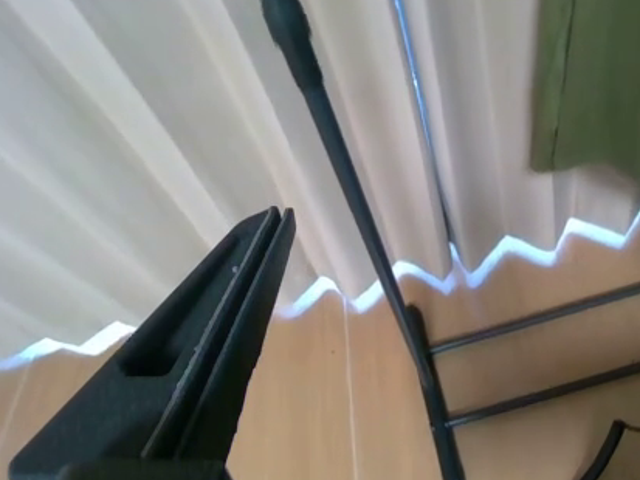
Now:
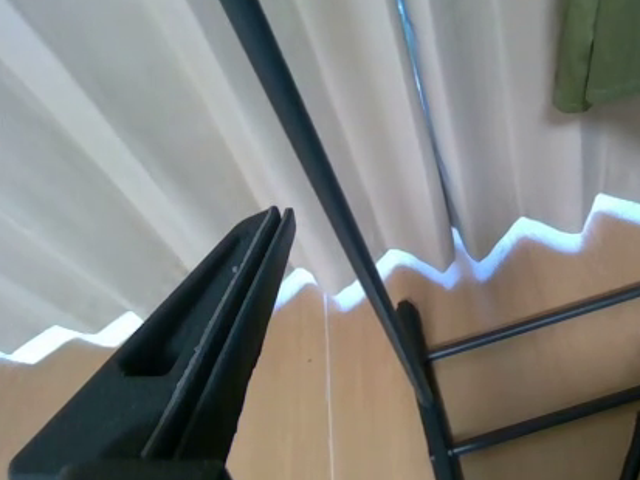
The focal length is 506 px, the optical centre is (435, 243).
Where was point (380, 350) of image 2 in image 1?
[391, 344]
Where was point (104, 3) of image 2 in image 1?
[211, 98]
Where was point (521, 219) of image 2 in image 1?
[506, 237]
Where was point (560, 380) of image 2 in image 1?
[534, 369]
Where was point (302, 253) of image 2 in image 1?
[329, 264]
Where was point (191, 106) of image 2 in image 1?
[261, 162]
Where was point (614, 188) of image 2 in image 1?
[583, 213]
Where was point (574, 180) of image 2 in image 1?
[548, 209]
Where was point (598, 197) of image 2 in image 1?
[570, 221]
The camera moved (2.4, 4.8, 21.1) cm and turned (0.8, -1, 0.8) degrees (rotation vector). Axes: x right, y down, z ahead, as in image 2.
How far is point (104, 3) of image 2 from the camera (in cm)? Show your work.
Same point in image 1: (211, 98)
Lens distortion: small
Corrected for the turn = (211, 98) rotated by (-0.8, 1, -0.8) degrees = (220, 110)
Shift in x = 220 - 104 = 116 px
Pixels from centre = 220 - 435 = -215 px
Depth = (focal length * move right - pixels from centre * move ahead) / shift = (506 * 2.4 - (-215) * 21.1) / 116 = (1214.4 - (-4536.5)) / 116 = 5750.9 / 116 = 49.6 cm
